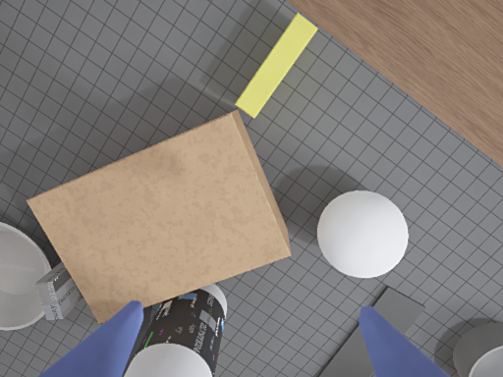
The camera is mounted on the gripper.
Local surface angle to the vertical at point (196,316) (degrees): 0
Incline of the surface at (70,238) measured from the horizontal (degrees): 0
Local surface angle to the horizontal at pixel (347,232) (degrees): 38
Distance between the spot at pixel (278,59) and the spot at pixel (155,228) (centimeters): 12.5
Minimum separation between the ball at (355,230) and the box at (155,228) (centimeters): 1.9
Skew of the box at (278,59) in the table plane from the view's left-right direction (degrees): 54
